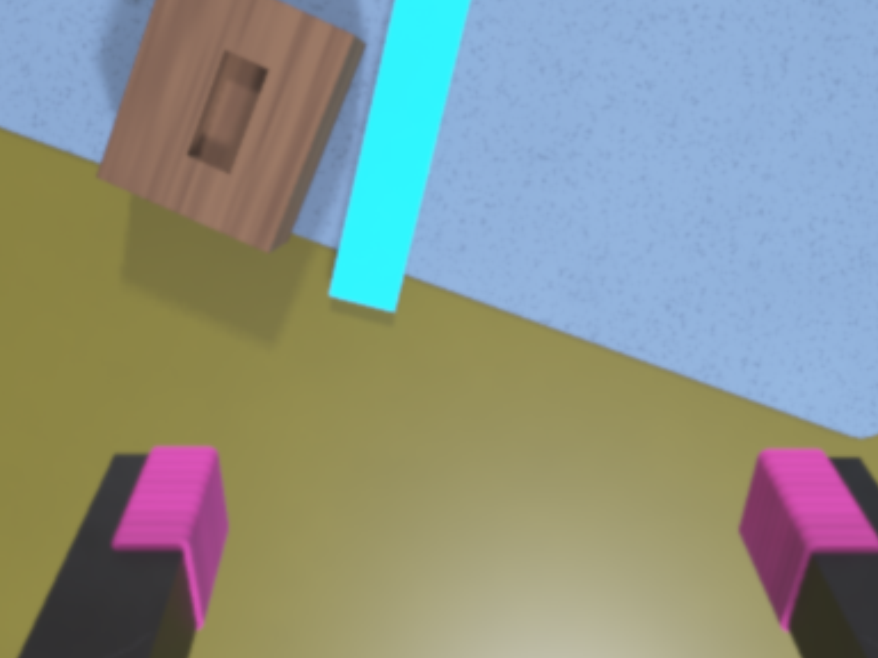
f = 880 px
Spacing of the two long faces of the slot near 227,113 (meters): 0.017 m
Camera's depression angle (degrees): 77 degrees
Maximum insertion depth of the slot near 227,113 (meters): 0.008 m
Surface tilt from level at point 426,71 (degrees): 0 degrees
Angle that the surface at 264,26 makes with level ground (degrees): 0 degrees
